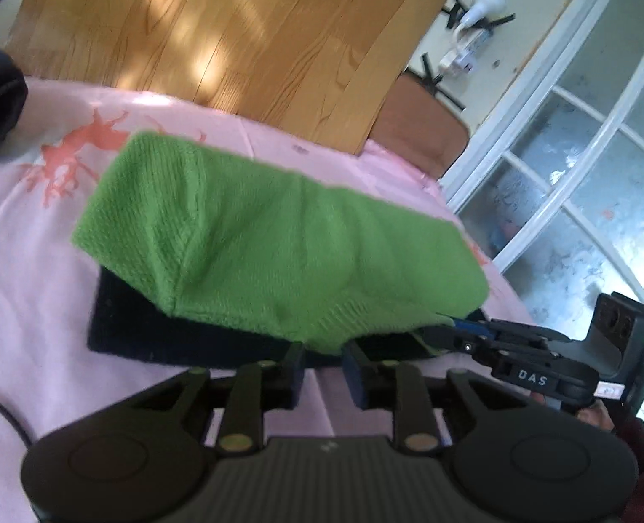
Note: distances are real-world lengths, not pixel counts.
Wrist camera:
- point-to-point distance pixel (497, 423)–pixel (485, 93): 881 millimetres
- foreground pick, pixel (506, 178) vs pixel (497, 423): pixel (497, 423)
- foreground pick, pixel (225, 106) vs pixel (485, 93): pixel (225, 106)
